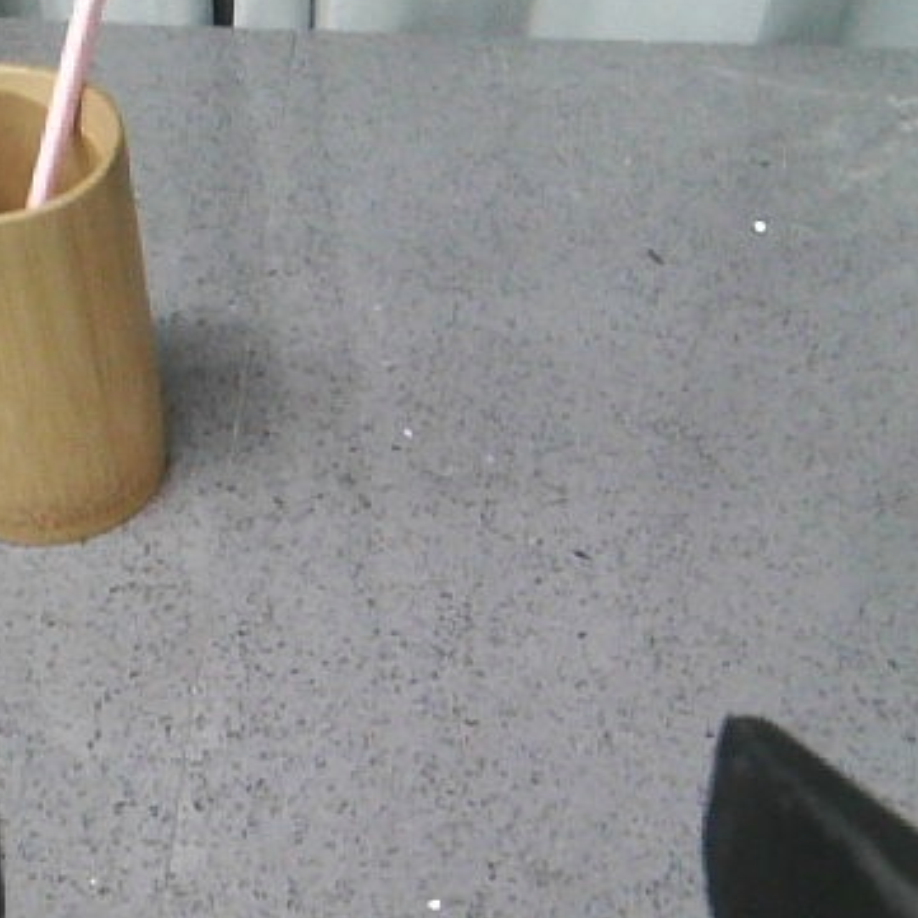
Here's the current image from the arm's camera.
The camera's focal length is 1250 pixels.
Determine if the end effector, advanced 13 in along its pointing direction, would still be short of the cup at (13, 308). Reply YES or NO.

NO

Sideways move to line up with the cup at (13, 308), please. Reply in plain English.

To line the gripper up with the cup at (13, 308), it needs to move 93 mm left.

